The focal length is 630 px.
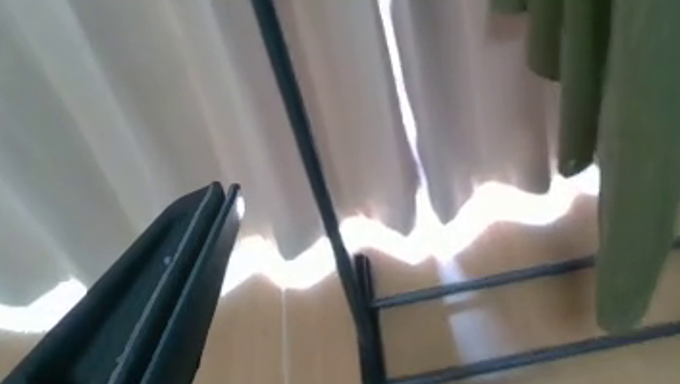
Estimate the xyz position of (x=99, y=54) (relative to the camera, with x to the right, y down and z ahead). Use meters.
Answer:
(-0.309, -0.177, 0.867)

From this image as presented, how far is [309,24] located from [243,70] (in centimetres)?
11.0

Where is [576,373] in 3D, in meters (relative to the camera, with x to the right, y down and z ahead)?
(0.333, 0.255, 0.834)

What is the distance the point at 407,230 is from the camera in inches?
41.83

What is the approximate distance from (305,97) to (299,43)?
0.272 feet

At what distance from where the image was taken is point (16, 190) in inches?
39.25

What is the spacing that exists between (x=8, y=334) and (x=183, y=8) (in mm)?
723

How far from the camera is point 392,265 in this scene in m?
1.058

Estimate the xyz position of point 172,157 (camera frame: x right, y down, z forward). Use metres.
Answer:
(-0.247, -0.051, 0.979)

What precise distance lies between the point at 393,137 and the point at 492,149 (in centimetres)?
18.3

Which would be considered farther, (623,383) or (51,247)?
(51,247)

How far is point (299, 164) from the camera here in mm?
996

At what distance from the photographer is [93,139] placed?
94.9 cm

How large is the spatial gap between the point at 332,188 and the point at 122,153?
1.049 feet

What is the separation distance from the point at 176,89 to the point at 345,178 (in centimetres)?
28.9

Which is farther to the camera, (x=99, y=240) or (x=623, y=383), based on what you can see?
(x=99, y=240)

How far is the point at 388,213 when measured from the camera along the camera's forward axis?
1044 mm

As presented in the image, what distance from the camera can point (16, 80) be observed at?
890 millimetres

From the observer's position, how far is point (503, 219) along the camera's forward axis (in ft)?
3.504

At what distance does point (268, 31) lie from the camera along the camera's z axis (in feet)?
2.083
